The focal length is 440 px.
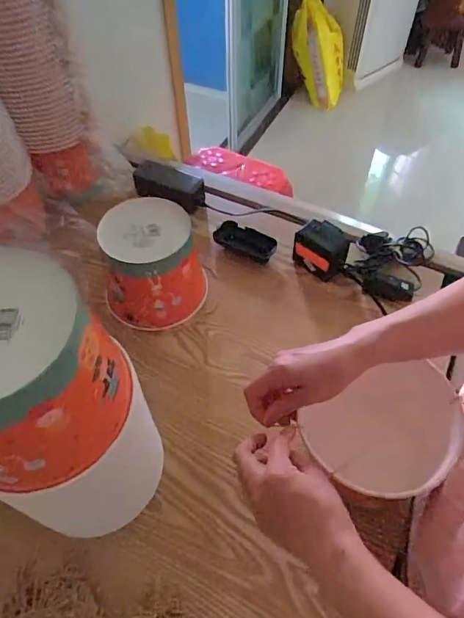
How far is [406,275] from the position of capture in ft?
2.272

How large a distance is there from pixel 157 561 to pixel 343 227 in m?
0.603

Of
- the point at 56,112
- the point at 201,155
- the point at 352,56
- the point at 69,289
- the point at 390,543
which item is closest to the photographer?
the point at 69,289

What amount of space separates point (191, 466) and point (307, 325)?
269 millimetres

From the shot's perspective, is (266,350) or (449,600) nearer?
(449,600)

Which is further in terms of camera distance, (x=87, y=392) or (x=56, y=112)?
(x=56, y=112)

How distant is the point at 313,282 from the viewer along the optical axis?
71.6 centimetres

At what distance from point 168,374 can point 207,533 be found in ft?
0.687

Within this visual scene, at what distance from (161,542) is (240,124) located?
8.316ft

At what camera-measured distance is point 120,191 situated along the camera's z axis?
837 mm

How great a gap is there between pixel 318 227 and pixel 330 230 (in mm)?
21

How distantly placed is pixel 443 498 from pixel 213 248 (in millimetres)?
494

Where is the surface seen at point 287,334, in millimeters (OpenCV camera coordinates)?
(84, 38, 662)

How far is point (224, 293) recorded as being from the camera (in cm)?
69.8

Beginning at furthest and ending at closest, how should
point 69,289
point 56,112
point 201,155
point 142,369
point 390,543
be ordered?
point 201,155
point 56,112
point 142,369
point 390,543
point 69,289

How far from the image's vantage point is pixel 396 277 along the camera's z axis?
693 millimetres

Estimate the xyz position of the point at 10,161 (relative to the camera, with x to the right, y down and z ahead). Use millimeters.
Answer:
(-320, -213, 632)

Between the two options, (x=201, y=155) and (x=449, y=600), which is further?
(x=201, y=155)

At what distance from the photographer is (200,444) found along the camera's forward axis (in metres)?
0.563

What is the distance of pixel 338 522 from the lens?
0.344 m

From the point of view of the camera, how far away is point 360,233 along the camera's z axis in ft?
2.603

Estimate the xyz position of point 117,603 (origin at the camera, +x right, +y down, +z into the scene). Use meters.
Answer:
(-0.120, 0.307, 0.456)

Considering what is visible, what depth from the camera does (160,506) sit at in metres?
0.516
